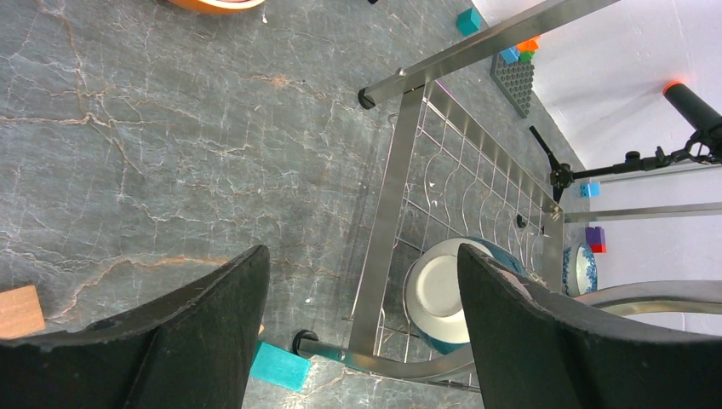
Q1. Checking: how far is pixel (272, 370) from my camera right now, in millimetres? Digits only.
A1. 275

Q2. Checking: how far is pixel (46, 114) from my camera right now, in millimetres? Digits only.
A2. 220

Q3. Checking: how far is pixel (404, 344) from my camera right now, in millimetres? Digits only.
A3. 410

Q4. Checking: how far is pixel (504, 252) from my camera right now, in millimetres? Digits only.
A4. 328

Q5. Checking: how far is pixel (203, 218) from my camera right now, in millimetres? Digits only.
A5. 276

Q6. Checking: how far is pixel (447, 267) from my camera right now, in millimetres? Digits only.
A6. 319

